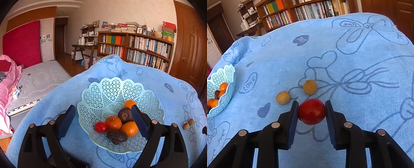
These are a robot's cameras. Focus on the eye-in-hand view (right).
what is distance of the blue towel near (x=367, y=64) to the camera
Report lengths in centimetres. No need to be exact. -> 21 cm
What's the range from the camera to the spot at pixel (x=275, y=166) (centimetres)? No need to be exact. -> 4 cm
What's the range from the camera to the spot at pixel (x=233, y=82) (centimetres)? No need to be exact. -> 26 cm
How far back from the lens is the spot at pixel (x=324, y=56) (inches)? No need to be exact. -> 11 in
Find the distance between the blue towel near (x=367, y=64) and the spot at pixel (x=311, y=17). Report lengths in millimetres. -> 1277 mm
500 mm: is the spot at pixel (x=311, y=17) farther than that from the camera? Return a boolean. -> true
